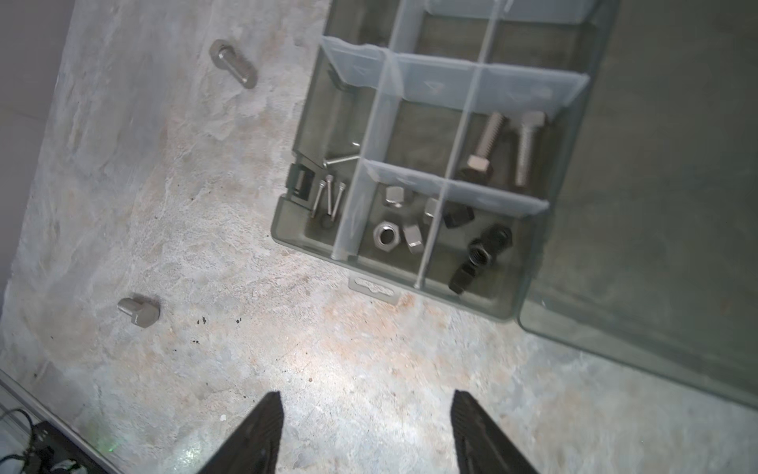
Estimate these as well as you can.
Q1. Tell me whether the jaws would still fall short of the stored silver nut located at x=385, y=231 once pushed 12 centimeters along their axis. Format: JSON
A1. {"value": true}

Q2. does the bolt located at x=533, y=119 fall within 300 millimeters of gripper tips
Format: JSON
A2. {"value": true}

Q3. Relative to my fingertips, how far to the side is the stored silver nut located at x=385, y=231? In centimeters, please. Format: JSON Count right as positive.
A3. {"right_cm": 2.1}

